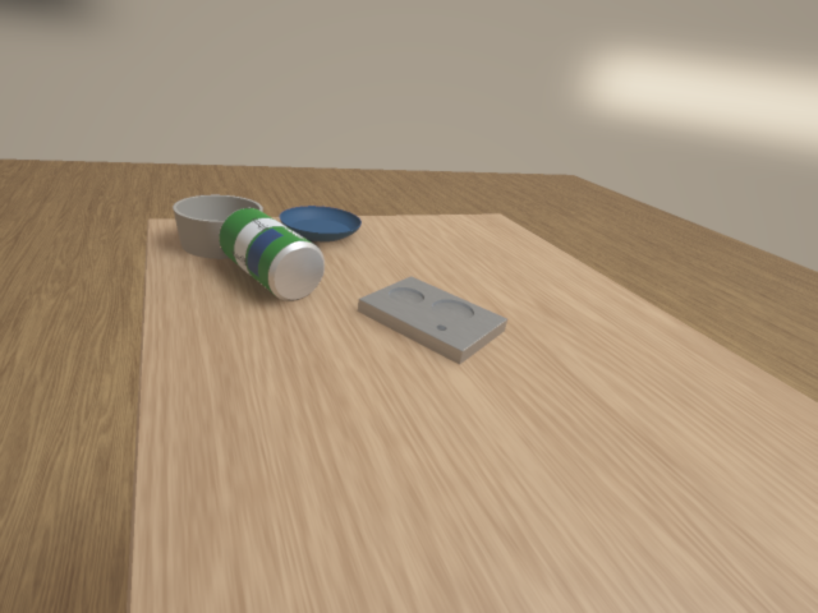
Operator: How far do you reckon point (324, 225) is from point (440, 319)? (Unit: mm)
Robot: 304
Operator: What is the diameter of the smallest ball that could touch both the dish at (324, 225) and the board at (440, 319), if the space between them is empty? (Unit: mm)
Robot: 137
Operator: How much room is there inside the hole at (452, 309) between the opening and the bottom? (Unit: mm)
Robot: 4
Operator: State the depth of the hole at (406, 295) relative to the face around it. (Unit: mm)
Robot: 4
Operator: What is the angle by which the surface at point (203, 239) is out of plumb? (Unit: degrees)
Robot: 6
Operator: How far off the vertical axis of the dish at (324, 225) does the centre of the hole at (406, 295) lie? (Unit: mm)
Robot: 233
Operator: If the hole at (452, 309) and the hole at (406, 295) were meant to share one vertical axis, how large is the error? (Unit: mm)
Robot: 53
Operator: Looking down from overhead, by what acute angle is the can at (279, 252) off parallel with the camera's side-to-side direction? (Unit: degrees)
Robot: 47
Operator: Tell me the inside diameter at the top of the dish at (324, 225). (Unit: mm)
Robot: 113
